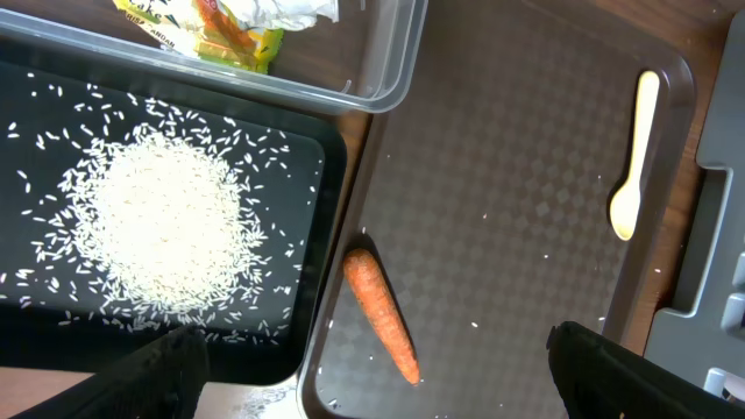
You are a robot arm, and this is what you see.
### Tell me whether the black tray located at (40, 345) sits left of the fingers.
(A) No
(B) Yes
B

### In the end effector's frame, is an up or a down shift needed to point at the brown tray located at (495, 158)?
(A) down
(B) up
A

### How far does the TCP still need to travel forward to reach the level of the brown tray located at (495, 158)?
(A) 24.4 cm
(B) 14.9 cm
A

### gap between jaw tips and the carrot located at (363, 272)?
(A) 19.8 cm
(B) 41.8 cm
A

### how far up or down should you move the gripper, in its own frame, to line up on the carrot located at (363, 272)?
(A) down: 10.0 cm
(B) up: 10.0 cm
A

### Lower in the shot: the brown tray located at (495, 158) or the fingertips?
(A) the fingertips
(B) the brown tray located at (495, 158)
A

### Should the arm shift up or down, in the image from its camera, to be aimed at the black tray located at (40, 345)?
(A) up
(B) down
B

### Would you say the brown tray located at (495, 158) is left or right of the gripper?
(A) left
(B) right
B

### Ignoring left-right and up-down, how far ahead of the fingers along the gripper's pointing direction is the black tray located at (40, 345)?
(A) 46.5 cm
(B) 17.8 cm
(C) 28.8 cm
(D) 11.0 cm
D

